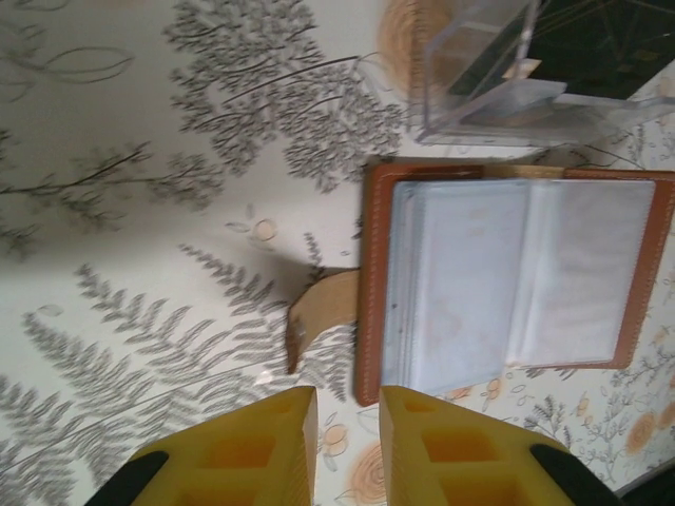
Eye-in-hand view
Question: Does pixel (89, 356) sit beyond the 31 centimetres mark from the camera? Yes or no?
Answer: no

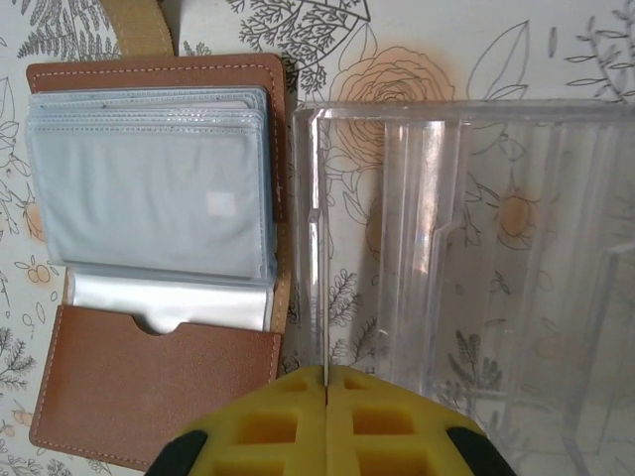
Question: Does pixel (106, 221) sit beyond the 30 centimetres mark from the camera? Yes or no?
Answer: no

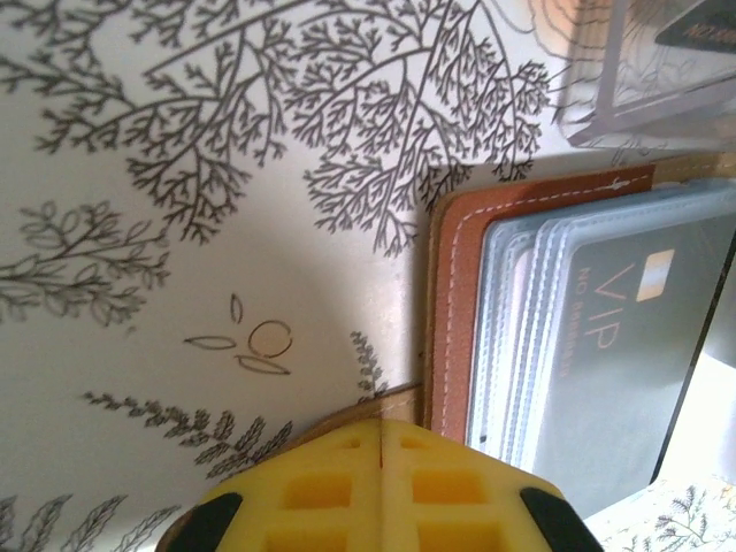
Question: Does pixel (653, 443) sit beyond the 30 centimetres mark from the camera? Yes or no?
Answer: no

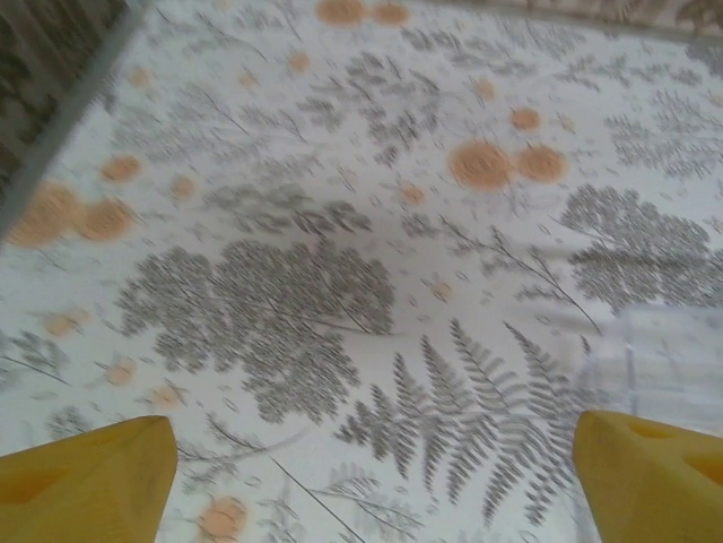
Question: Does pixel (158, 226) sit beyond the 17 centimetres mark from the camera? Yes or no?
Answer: yes

